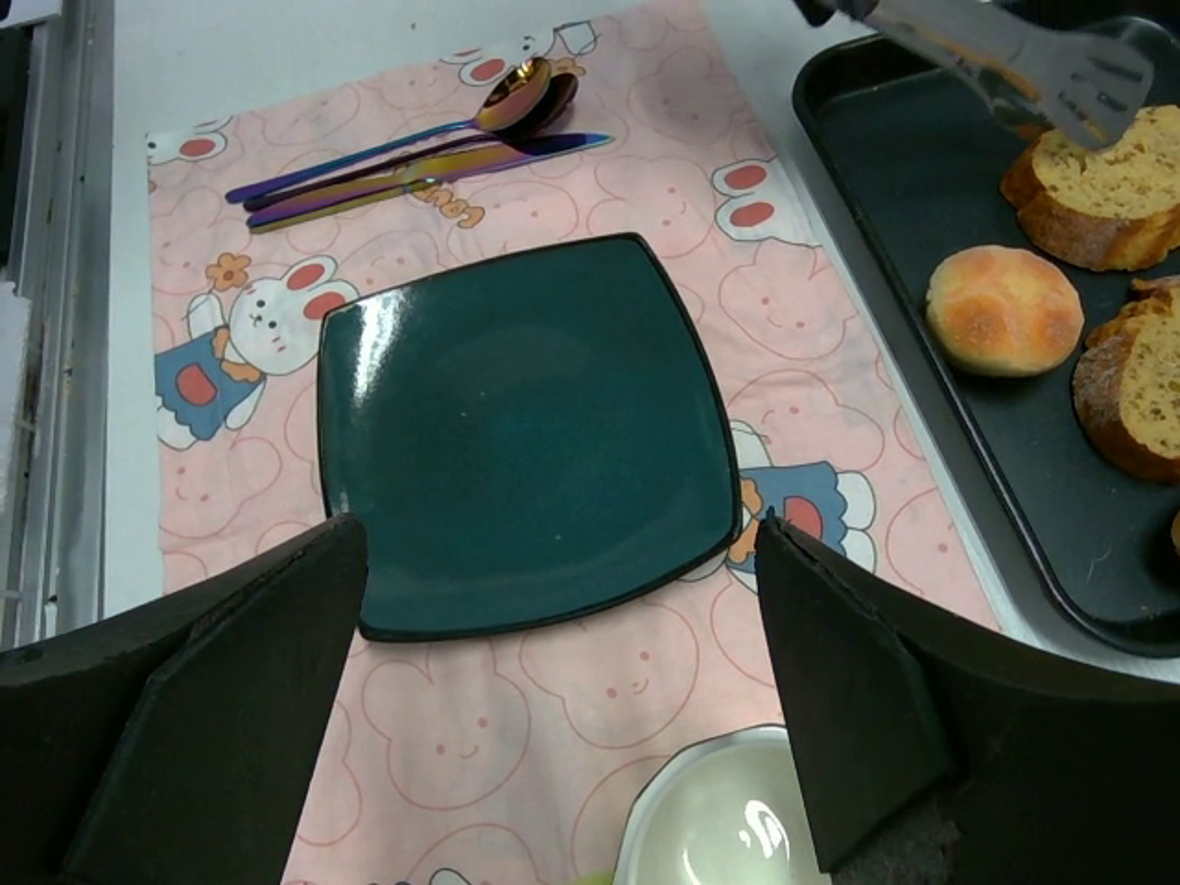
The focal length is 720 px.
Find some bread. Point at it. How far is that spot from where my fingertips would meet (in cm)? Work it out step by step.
Where the fingertips would meet: pixel (559, 534), depth ≈ 14.9 cm
Bread: pixel (1002, 305), depth ≈ 31.5 cm
Forward = object depth − fingertip depth = 31.5 − 14.9 = 16.6 cm
Right of the fingertips ≈ 18.7 cm
Down from the fingertips ≈ -8.2 cm
Distance = √(forward² + right² + down²) = √(16.6² + 18.7² + (-8.2)²) = 26.3 cm
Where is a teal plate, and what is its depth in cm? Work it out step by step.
Pixel: (526, 443)
Edges: (325, 495), (716, 388)
Span in pixels = √((716 − 325)² + (495 − 388)²) = 405 px
True span ≈ 18.6 cm
Distance = focal length × true span ÷ span in pixels = 720 × 18.6 ÷ 405 = 33.1 cm
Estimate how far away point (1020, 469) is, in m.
0.32
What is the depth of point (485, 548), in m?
0.32
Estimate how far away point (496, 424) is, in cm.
33.8
